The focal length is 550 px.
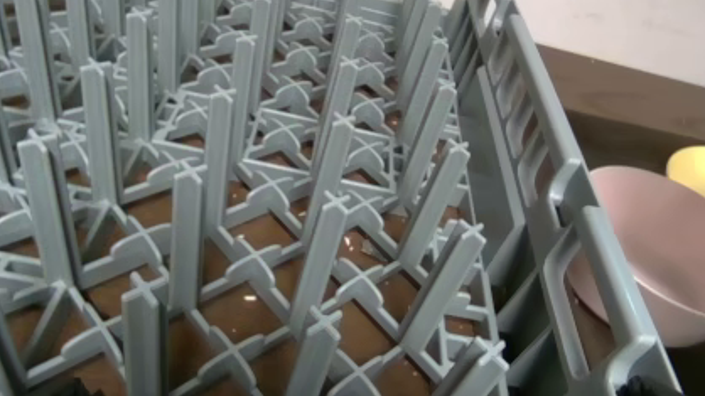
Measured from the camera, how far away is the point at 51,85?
0.29m

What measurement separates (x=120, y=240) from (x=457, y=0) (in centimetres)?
34.1

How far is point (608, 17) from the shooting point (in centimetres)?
57.7

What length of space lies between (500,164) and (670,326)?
0.12 meters

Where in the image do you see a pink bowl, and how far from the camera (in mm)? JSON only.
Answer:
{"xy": [682, 256], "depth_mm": 346}

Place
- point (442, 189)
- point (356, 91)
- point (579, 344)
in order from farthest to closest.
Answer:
1. point (356, 91)
2. point (442, 189)
3. point (579, 344)

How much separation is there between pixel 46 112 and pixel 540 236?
0.26 metres

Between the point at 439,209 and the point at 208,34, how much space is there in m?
0.26

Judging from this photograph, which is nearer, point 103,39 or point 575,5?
point 103,39

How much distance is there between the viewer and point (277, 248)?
271mm

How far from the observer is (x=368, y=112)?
1.277ft

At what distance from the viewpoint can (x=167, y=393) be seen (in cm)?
19.8

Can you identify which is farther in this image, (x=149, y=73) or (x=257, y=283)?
(x=149, y=73)

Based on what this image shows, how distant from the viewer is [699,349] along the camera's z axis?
0.32 m

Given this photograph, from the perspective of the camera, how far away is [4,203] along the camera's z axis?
25.2 centimetres

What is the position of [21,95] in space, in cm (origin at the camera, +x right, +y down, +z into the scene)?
(-19.5, -6.0, 32.0)

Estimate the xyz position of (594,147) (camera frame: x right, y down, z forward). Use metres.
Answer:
(0.200, -0.042, 0.455)

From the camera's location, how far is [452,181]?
9.84 inches
